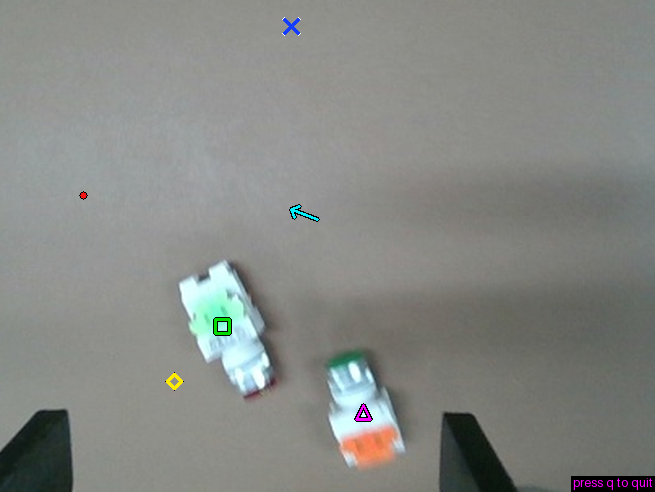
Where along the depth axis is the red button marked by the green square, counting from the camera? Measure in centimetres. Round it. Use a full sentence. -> The red button marked by the green square lies at roughly 39cm from the camera.
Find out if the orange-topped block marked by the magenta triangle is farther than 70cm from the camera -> No.
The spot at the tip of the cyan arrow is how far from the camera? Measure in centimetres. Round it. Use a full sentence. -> Looking through the camera, the spot at the tip of the cyan arrow is about 40cm away.
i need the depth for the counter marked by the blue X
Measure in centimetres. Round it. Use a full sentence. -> The camera's distance to the counter marked by the blue X comes out to 39cm.
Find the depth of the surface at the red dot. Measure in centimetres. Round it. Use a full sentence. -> From where the picture was taken, the surface at the red dot is about 41cm away.
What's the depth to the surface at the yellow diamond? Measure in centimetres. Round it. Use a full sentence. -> Measured from the camera, the surface at the yellow diamond is 42cm away.
